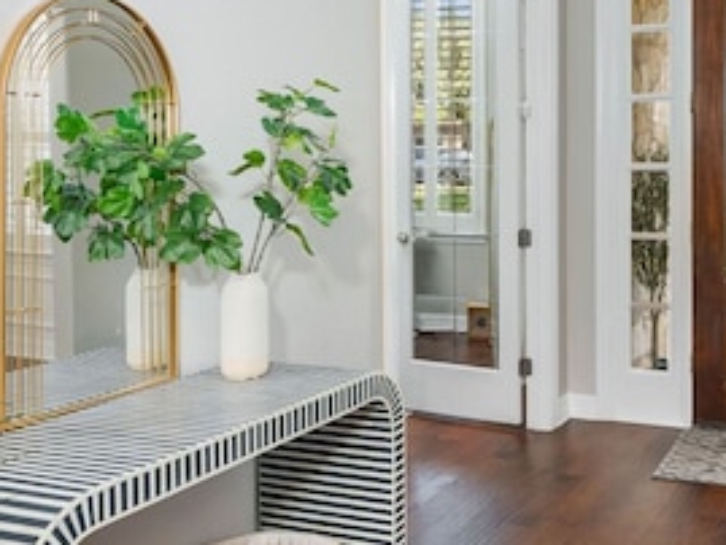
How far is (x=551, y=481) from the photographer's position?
379 centimetres

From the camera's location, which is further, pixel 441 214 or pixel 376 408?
pixel 441 214

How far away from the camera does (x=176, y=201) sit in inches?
90.5

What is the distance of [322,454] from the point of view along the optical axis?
249 cm

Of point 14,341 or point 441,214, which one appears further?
point 441,214

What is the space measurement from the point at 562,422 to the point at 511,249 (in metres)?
0.85

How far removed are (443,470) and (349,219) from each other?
55.4 inches

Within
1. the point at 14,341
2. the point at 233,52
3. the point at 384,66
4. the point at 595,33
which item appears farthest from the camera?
the point at 595,33

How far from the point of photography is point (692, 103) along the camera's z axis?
14.0ft

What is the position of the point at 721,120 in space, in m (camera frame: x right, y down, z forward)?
(1.62, -0.69, 4.22)

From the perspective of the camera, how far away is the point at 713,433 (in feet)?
14.0

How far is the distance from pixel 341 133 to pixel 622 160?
2000 millimetres

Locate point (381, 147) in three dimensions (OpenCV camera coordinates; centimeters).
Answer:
(7, -39, 308)

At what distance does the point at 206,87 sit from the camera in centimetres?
245

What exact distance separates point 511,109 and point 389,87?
4.69ft

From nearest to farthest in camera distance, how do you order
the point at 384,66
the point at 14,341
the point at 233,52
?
the point at 14,341
the point at 233,52
the point at 384,66

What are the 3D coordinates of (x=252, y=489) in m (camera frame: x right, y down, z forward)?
(-0.26, 0.55, 2.68)

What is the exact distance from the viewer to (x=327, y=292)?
9.56ft

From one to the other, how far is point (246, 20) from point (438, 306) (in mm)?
2421

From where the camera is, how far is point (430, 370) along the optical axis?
4762mm

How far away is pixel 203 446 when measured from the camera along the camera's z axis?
6.08ft

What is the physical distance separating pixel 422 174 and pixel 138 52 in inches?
99.7

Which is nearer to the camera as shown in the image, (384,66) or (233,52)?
(233,52)
